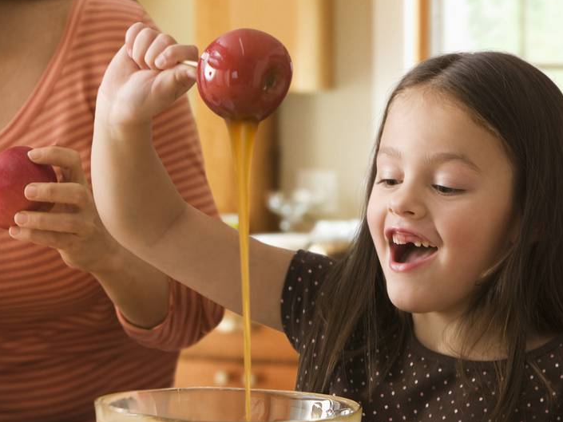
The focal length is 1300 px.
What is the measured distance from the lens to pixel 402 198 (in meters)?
1.40

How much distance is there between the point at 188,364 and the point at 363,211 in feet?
6.08

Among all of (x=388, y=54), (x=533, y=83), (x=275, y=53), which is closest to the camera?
(x=275, y=53)

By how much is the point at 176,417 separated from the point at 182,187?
1.99 feet

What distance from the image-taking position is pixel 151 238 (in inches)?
58.9

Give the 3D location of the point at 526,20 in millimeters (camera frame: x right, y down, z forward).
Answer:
(749, -583, 3957)

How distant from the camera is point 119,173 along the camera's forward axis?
1.44m

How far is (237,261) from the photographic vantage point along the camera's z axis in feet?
5.09

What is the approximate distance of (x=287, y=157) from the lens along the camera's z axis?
4.06 m

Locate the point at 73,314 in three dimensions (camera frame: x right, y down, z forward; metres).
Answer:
(-0.27, 0.14, 1.73)

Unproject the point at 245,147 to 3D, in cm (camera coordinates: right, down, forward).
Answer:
(-4, -6, 132)

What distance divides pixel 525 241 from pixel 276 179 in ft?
8.63

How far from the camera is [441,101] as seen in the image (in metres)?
1.48

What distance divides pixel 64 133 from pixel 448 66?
51 cm

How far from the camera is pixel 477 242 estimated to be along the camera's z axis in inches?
56.3

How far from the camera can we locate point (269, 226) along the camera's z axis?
13.2 ft

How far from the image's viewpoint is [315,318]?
1.59m

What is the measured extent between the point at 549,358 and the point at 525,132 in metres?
0.26

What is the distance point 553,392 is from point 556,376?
0.02 metres

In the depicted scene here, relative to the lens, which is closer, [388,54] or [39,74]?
[39,74]

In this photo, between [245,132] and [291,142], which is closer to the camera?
[245,132]

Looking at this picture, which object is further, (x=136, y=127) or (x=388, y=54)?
(x=388, y=54)

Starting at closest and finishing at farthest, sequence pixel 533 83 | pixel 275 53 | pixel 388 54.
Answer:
pixel 275 53 < pixel 533 83 < pixel 388 54
